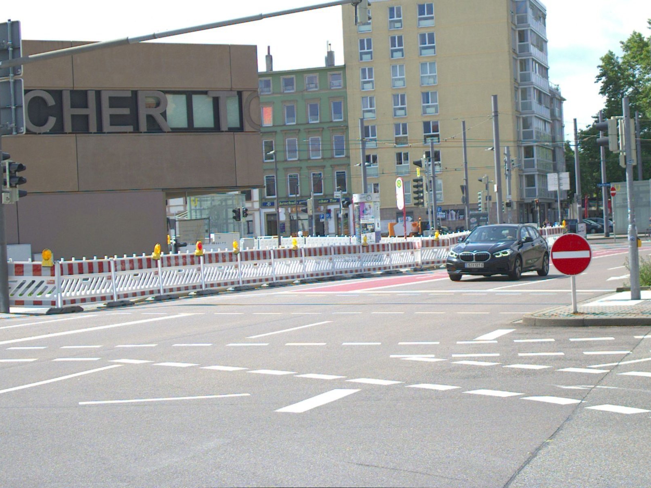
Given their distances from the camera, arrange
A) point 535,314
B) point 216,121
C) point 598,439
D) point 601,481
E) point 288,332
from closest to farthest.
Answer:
point 601,481 → point 598,439 → point 288,332 → point 535,314 → point 216,121

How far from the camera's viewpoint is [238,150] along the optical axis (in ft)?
150

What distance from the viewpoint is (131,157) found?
43.9 meters

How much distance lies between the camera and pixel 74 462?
895 cm

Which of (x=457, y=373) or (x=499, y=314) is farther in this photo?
(x=499, y=314)

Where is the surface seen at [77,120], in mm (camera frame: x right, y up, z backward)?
(-7678, 3789, -43009)

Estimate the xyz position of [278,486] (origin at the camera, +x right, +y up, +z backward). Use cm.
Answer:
(-27, -138, -795)

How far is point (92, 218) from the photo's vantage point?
4323 centimetres

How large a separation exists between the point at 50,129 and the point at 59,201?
220cm

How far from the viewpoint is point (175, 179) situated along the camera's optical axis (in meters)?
44.6

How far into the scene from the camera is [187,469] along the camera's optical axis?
874 centimetres

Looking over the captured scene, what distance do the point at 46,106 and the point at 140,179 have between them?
3.68 m

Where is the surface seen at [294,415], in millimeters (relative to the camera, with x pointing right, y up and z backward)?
(-248, -1347, -11052)

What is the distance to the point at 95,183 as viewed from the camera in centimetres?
4332

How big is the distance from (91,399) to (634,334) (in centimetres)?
800

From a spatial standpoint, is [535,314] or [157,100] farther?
[157,100]

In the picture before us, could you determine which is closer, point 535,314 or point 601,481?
point 601,481

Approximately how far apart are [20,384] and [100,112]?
30764mm

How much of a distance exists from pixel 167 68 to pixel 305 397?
110 feet

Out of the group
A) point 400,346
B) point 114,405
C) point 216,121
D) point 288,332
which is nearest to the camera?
point 114,405

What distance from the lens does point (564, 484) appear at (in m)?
7.91

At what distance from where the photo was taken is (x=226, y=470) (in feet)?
28.0

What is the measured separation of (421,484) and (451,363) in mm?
6820
